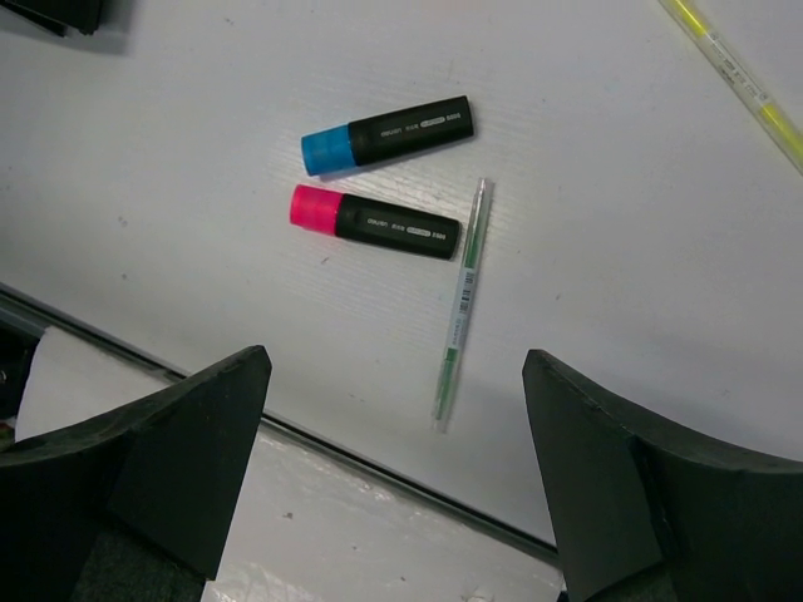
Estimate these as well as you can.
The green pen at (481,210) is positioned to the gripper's right.
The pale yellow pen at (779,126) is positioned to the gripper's right.
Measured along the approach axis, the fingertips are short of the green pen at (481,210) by 14.4 centimeters.
